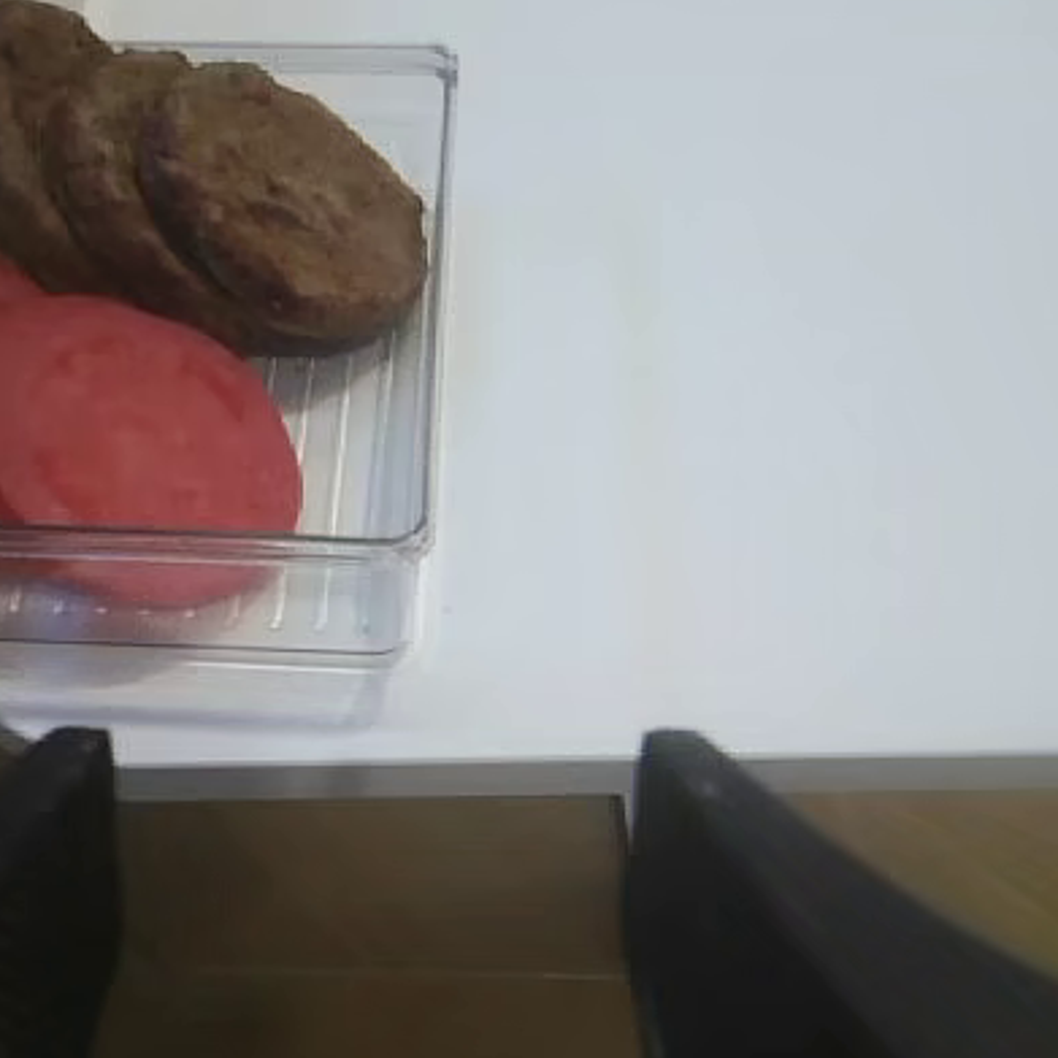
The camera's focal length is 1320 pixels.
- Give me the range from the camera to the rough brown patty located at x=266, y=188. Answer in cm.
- 37.0 centimeters
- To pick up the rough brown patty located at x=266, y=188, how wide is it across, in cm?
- 8.8 centimeters
